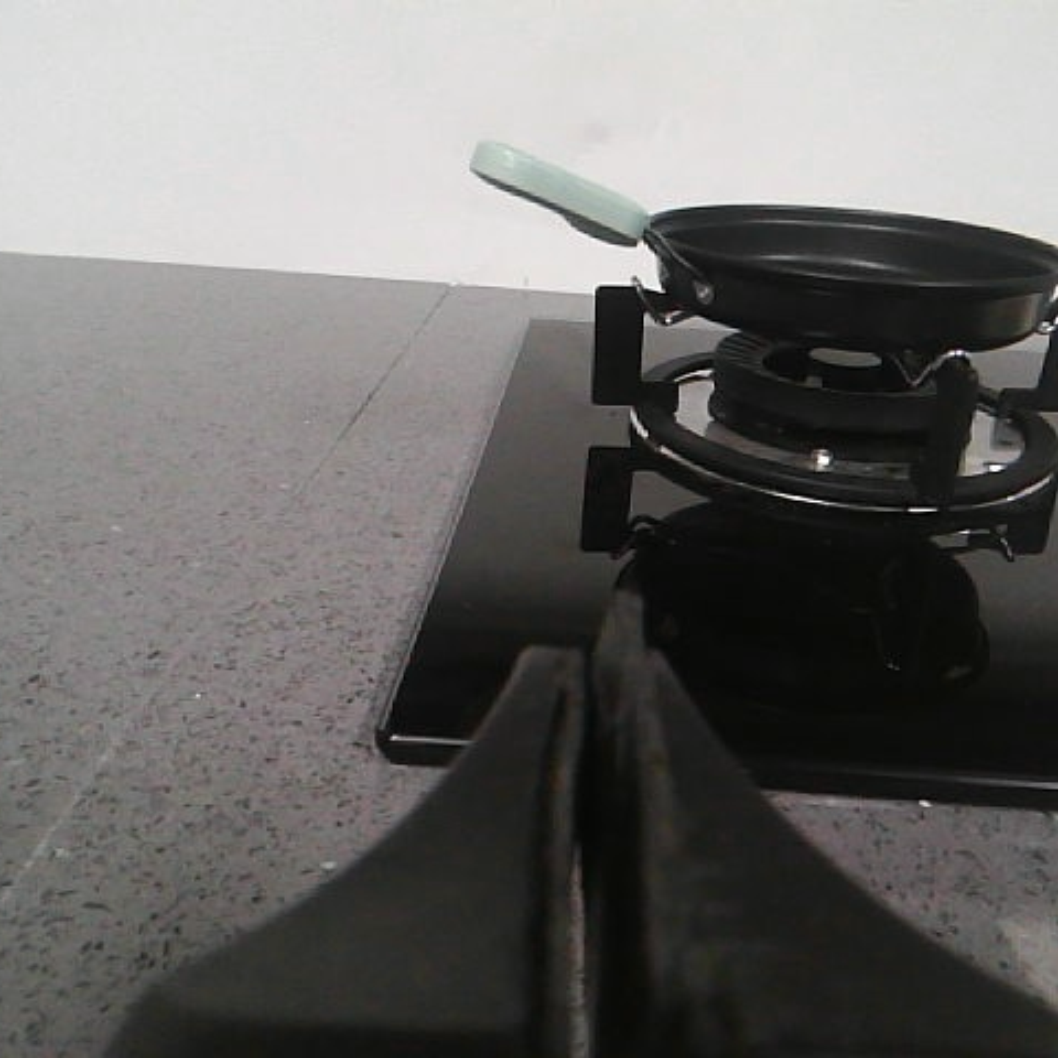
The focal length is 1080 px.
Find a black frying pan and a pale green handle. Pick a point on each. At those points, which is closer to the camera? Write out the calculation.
Black frying pan: pixel (937, 263), depth ≈ 49.0 cm
Pale green handle: pixel (594, 210), depth ≈ 35.8 cm
Compare the depths: 35.8 < 49.0
Closer to the camera: pale green handle
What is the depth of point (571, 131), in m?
0.690
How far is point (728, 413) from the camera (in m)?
0.447
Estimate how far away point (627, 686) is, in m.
0.110
